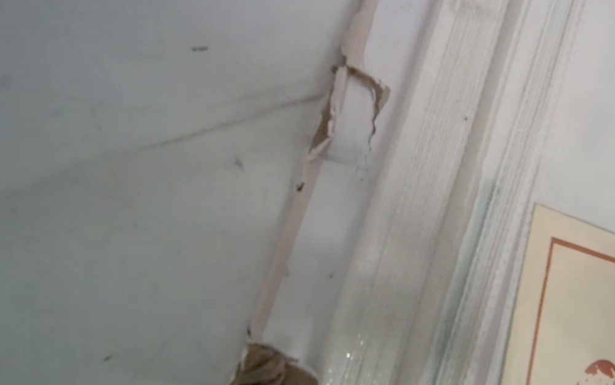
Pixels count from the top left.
**How far is point [54, 293] from me, looking through this camera, in cm? Just the number.**
8.6

**How far do you reckon point [233, 50] is from point [332, 285], in cm? Just the number.**
5.6

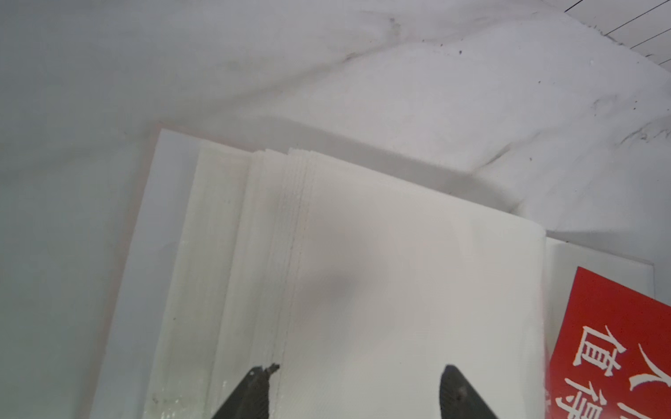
**How far is point [423, 29] from me, looking through this camera, in cm? Just the number.**
18.6

**How far do you reckon point [31, 49] is from point [425, 355], in cm? Just the number.**
18.7

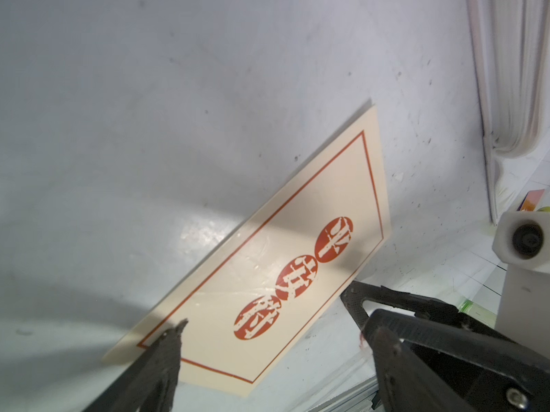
**How far is point [201, 195] from me, looking through this camera, in cm? Just the number.**
7.5

**How far do you reckon point [164, 265] is from point [199, 133], in cm? Just the number.**
4.4

